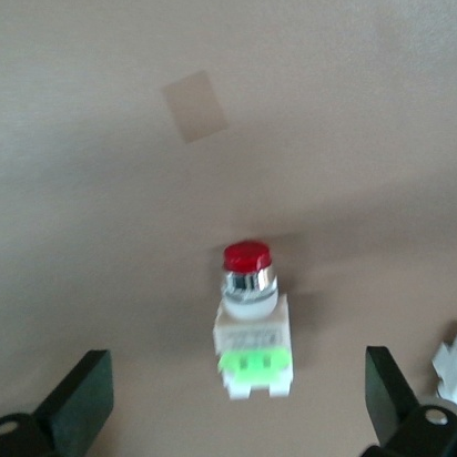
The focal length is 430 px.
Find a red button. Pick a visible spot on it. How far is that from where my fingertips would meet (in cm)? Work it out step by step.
Where the fingertips would meet: at (241, 358), depth ≈ 16.4 cm
Red button: at (246, 256), depth ≈ 20.7 cm
Forward = object depth − fingertip depth = 20.7 − 16.4 = 4.3 cm
Right of the fingertips ≈ 0.0 cm
Down from the fingertips ≈ -3.3 cm
Distance = √(forward² + right² + down²) = √(4.3² + 0.0² + (-3.3)²) = 5.4 cm
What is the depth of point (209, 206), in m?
0.223
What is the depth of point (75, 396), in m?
0.121
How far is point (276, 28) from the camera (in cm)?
19.9
